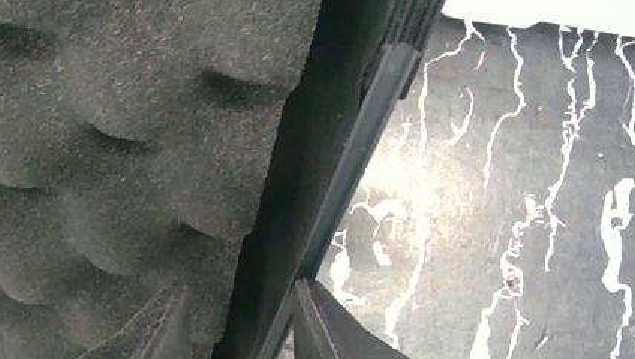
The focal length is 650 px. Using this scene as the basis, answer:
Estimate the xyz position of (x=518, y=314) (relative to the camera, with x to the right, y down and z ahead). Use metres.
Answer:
(0.092, 0.063, 0.306)

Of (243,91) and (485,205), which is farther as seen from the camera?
(485,205)

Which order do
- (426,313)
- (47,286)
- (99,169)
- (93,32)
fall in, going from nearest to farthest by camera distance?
(93,32) < (99,169) < (47,286) < (426,313)

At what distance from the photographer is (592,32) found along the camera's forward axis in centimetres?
32.1

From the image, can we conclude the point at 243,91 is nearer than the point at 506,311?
Yes

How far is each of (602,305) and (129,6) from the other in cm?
26.6

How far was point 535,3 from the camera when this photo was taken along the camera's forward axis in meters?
0.293

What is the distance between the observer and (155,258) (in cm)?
17.2

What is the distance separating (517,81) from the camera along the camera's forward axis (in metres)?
0.314

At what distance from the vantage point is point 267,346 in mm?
178

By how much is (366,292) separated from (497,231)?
67 millimetres

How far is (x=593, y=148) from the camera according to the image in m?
0.318

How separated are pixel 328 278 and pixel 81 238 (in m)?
0.146

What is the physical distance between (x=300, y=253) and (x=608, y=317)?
0.710 ft

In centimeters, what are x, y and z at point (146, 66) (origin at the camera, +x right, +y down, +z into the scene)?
(-3.7, -2.4, 13.8)

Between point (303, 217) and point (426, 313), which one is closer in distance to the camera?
point (303, 217)

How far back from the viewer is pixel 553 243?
0.311 meters

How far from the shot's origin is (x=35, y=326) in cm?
19.1

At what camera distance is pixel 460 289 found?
0.303 m

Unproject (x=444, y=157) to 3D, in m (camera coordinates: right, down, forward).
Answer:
(0.057, -0.010, 0.306)

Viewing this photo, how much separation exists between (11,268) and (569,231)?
0.806 feet

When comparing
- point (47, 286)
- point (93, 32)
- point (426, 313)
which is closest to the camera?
point (93, 32)

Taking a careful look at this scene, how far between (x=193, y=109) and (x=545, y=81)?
218 millimetres
